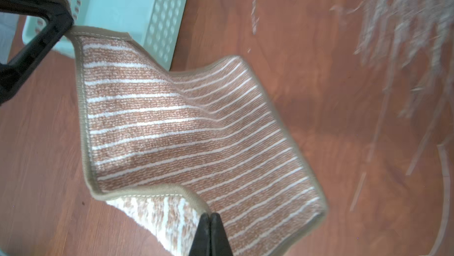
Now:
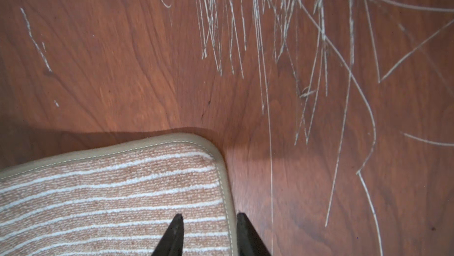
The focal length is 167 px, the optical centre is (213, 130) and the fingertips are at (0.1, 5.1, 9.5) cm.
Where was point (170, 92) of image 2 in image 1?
[327, 65]
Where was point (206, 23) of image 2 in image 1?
[364, 37]
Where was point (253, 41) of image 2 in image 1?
[389, 53]
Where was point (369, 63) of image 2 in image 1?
out of view
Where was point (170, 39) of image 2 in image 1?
[337, 40]
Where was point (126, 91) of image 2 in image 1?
[297, 57]
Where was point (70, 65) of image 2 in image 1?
[268, 34]
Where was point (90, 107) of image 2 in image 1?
[269, 58]
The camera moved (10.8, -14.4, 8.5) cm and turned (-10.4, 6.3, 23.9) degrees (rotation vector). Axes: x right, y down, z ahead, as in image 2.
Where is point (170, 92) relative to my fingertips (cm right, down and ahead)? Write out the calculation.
Match in image 1: (327, 65)
Lens distortion: small
Without the rotation = (327, 65) rotated by (10.4, -6.3, -23.9) degrees = (270, -8)
Parallax in x = 270 - 170 = 100 px
Pixels from centre = 270 - 213 = 57 px
Depth = (focal length · move right - pixels from centre · move ahead) / parallax = (167 · 10.8 - 57 · 8.5) / 100 = (1803.6 - 484.5) / 100 = 1319.1 / 100 = 13.2 cm
Right of the camera ≈ -3.4 cm
Down from the camera ≈ -2.7 cm
Offset = (right, down, depth) - fingertips = (-3.4, -2.7, 13.2) - (0.1, 5.1, 9.5) = (-3.5, -7.8, 3.7) cm
Between the fingers? no
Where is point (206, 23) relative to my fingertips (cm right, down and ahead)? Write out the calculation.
Match in image 1: (364, 37)
Lens distortion: small
Without the rotation = (364, 37) rotated by (10.4, -6.3, -23.9) degrees = (296, -54)
Parallax in x = 296 - 206 = 90 px
Pixels from centre = 296 - 213 = 83 px
Depth = (focal length · move right - pixels from centre · move ahead) / parallax = (167 · 10.8 - 83 · 8.5) / 90 = (1803.6 - 705.5) / 90 = 1098.1 / 90 = 12.2 cm
Right of the camera ≈ -0.5 cm
Down from the camera ≈ -7.3 cm
Offset = (right, down, depth) - fingertips = (-0.5, -7.3, 12.2) - (0.1, 5.1, 9.5) = (-0.6, -12.4, 2.7) cm
Between the fingers? no
